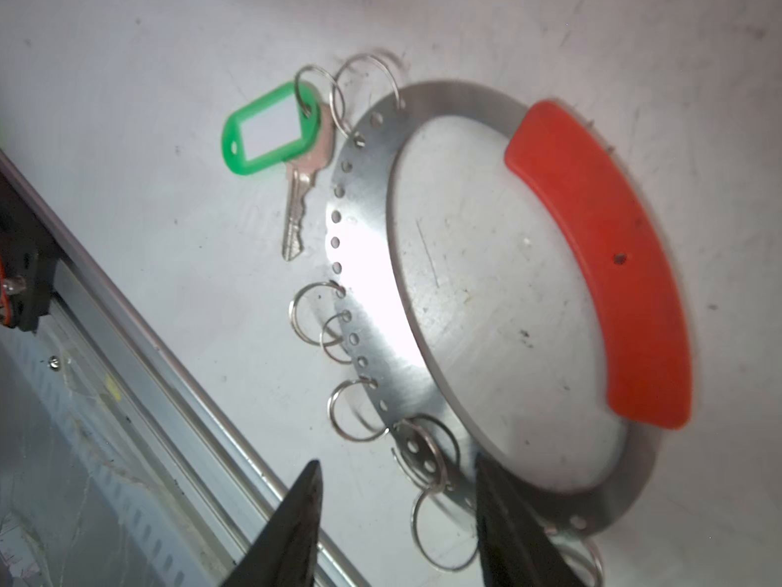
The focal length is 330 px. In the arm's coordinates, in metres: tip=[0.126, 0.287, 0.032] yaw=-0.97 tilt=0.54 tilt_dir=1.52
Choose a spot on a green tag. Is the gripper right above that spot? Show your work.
Green tag: pixel (268, 132)
Spot straight below the gripper: (418, 433)
Gap right in the picture ≈ -0.059 m
Gap up in the picture ≈ 0.098 m
Picture right, in the arm's axes = (cos(yaw), sin(yaw)) = (cos(-0.97), sin(-0.97)) = (0.565, -0.825)
Picture up, in the arm's axes = (-sin(yaw), cos(yaw)) = (0.825, 0.565)
Move = gap right × picture right + gap up × picture up = -0.059 × (0.565, -0.825) + 0.098 × (0.825, 0.565) = (0.048, 0.104) m
Goal = tip + move = (0.126, 0.287) + (0.048, 0.104) = (0.174, 0.391) m
Distance to move = √(0.048² + 0.104²) = 0.115 m
Lined up (within 0.02 m)? 0.115 ≥ 0.02, so no
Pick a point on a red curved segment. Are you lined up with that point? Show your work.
Red curved segment: pixel (556, 157)
Spot straight below the gripper: (418, 433)
Gap right in the picture ≈ 0.038 m
Gap up in the picture ≈ 0.082 m
Picture right, in the arm's axes = (cos(yaw), sin(yaw)) = (cos(-0.97), sin(-0.97)) = (0.565, -0.825)
Picture up, in the arm's axes = (-sin(yaw), cos(yaw)) = (0.825, 0.565)
Move = gap right × picture right + gap up × picture up = 0.038 × (0.565, -0.825) + 0.082 × (0.825, 0.565) = (0.089, 0.015) m
Goal = tip + move = (0.126, 0.287) + (0.089, 0.015) = (0.215, 0.302) m
Distance to move = √(0.089² + 0.015²) = 0.090 m
Lined up (within 0.02 m)? 0.090 ≥ 0.02, so no
